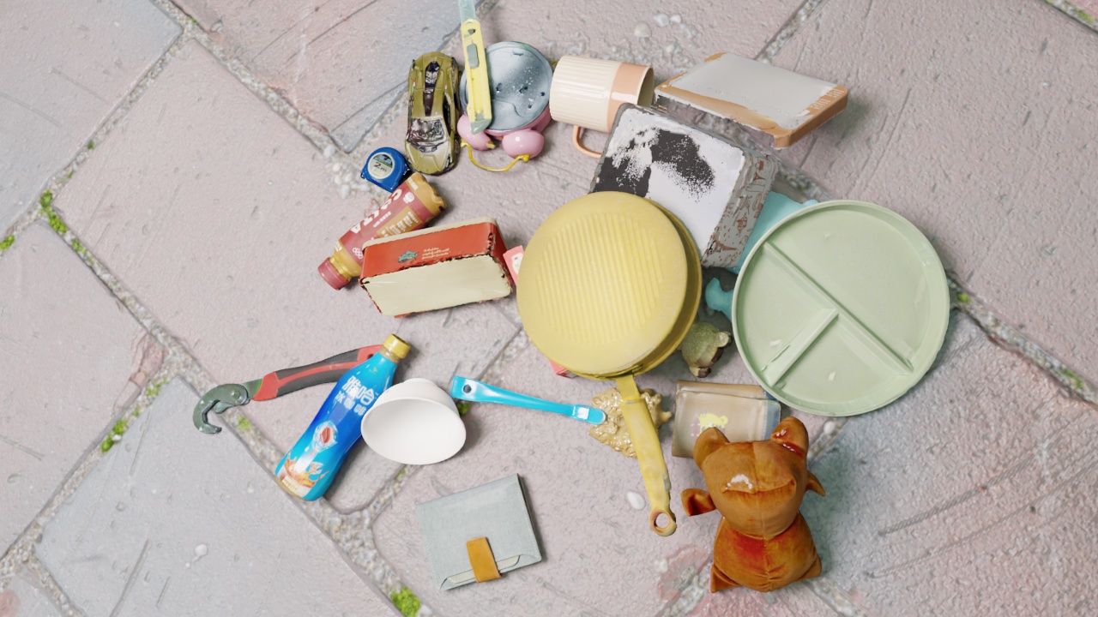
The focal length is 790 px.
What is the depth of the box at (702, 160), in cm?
85.7
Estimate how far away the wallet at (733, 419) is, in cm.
87.0
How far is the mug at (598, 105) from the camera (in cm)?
93.9
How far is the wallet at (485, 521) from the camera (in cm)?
90.2
